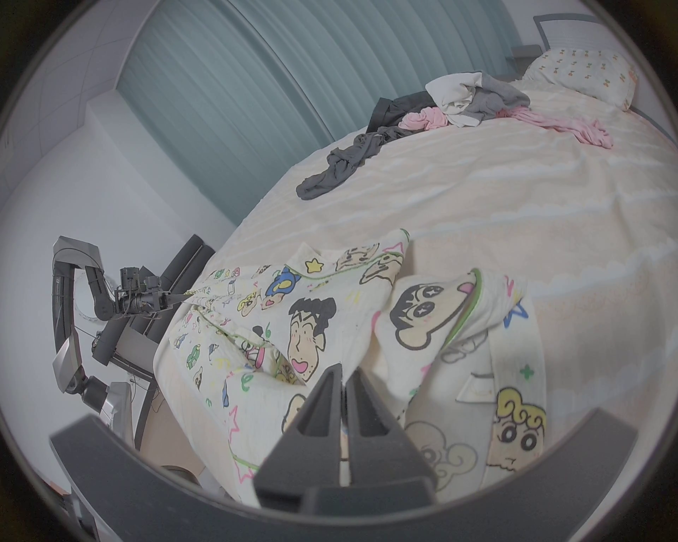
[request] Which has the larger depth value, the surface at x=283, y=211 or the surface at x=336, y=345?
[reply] The surface at x=283, y=211
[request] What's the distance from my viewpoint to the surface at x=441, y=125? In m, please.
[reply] 0.344 m
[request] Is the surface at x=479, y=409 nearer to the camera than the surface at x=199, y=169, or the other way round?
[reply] The surface at x=479, y=409
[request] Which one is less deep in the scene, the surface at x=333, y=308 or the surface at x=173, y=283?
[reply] The surface at x=333, y=308
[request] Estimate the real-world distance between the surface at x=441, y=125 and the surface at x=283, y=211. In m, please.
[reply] 0.486 m
